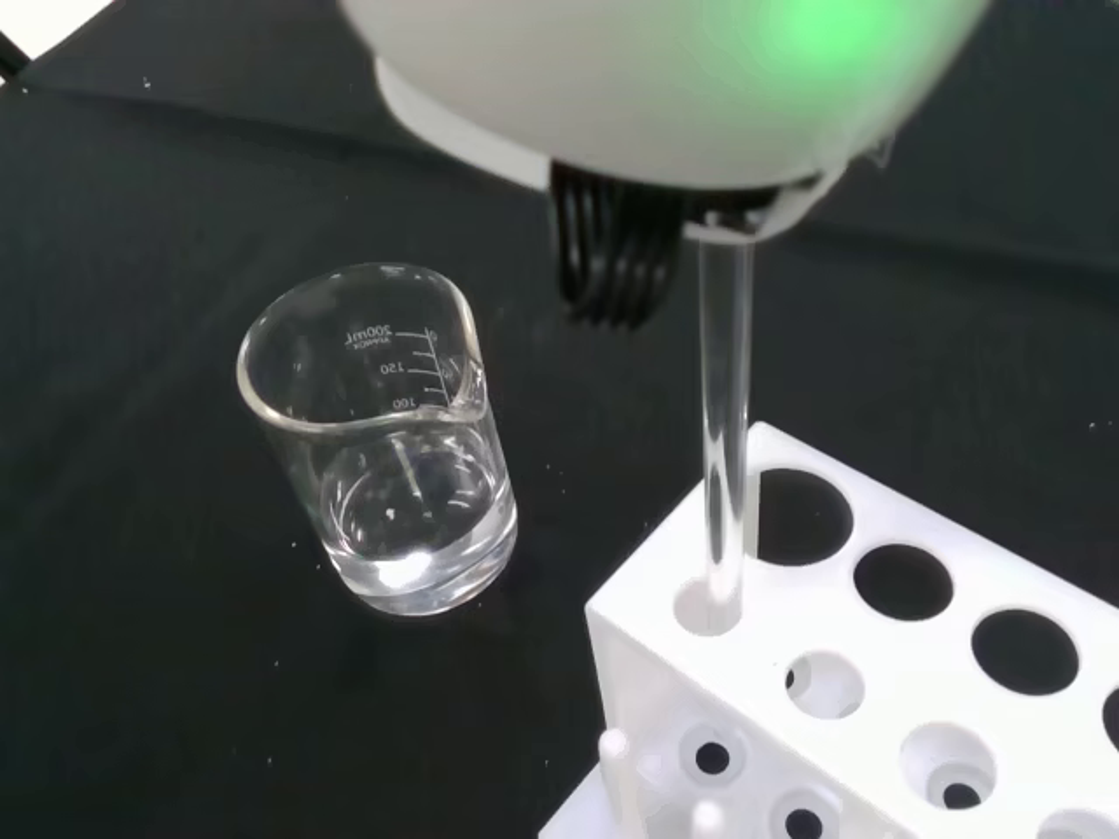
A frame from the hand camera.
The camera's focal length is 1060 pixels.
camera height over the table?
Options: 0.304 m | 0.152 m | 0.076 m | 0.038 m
0.304 m
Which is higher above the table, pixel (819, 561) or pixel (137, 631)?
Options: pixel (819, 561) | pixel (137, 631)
pixel (819, 561)
